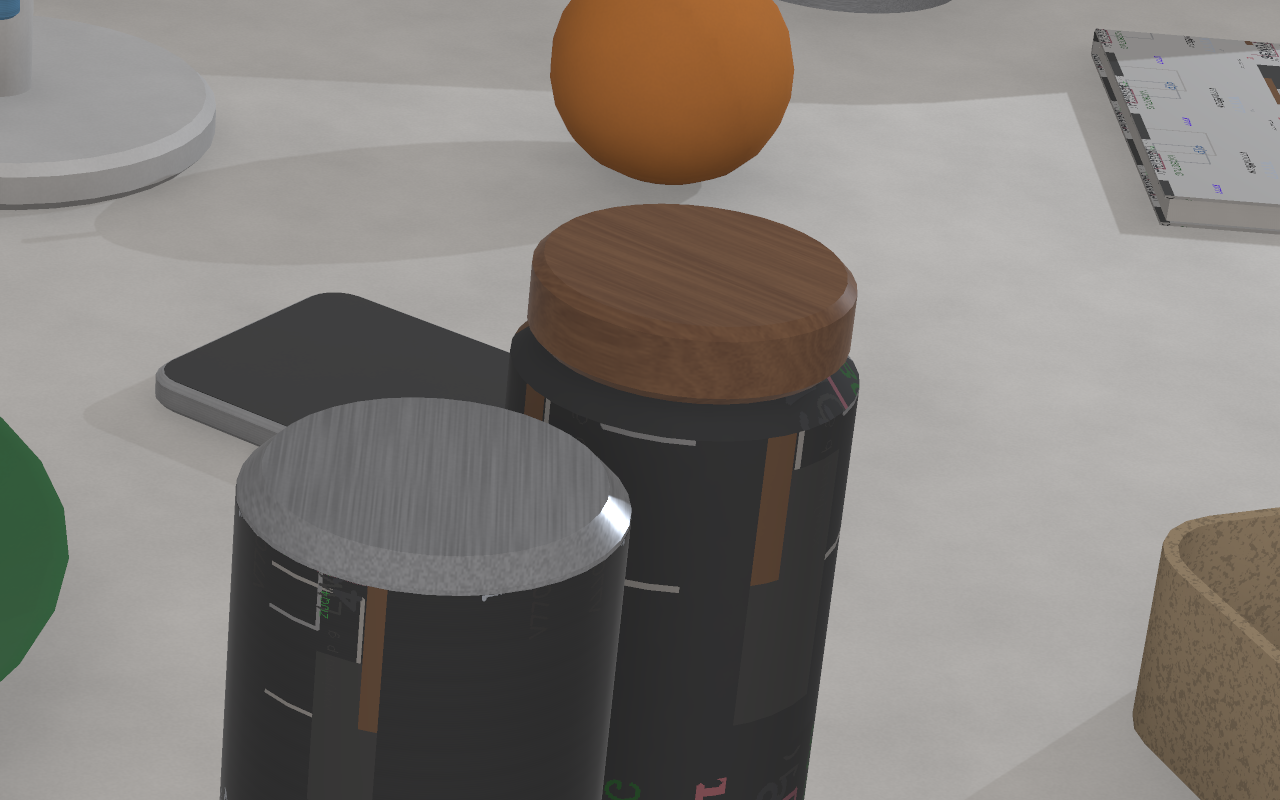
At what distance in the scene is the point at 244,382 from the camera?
876 millimetres

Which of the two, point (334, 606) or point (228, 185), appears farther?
point (228, 185)

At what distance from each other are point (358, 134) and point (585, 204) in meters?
0.079

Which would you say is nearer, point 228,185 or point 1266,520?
point 1266,520

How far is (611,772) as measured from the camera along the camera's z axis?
25.59 inches

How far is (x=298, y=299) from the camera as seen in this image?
3.098 ft

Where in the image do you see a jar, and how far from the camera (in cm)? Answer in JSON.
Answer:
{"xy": [707, 473], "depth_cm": 62.3}

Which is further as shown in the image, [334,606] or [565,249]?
[565,249]

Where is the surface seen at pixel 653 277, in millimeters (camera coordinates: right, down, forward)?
(2, -22, 633)

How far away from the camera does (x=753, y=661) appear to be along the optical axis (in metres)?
0.644

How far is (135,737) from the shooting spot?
737mm

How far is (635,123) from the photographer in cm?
100.9

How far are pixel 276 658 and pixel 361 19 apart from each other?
595 mm

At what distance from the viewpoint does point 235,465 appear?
33.60 inches

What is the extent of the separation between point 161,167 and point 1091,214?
0.275 m

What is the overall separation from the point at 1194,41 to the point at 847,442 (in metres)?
0.567

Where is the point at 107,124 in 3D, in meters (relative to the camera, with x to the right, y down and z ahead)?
(-0.151, -0.078, 1.007)

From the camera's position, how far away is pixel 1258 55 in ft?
3.840
